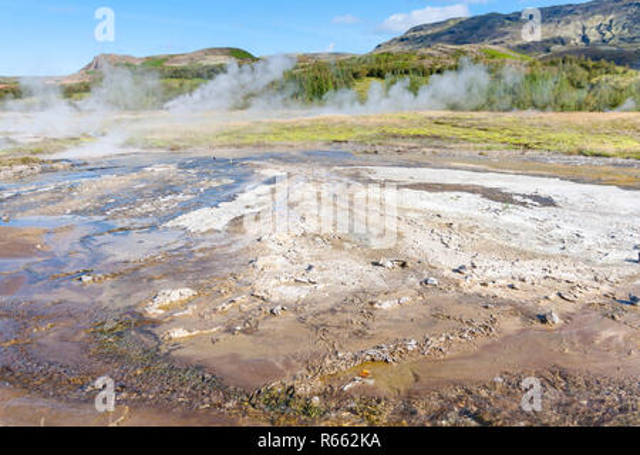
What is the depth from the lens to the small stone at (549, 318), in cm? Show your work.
Edge pixels: (539, 320), (559, 316)
True span across the view ≈ 20.2 cm
Span in the image = √((559 - 539)² + (320 - 316)²) = 20 px
Focal length ≈ 440 px
Distance = focal length × true span / span in the image = 440 × 20.2 / 20 = 444.4 cm
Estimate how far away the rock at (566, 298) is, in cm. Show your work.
Edge pixels: (556, 294), (576, 299)
True span across the view ≈ 23.1 cm
Span in the image = √((576 - 556)² + (299 - 294)²) = 21 px
Distance = focal length × true span / span in the image = 440 × 23.1 / 21 = 484.0 cm
